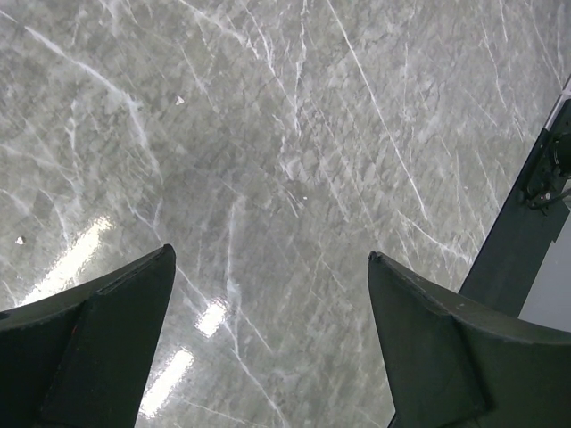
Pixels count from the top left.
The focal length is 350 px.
closer to viewer the point at <285, 153> vs the point at <78, 208> ... point at <78, 208>
camera depth of the point at <158, 53> (millimetres) ... 321
closer to camera (the point at <508, 358> vs the point at <514, 202>) ... point at <508, 358>
the point at <151, 119> depth estimate (millimetres) ... 318
line length the point at <414, 251> to the point at <508, 358> (millimetres) ... 401
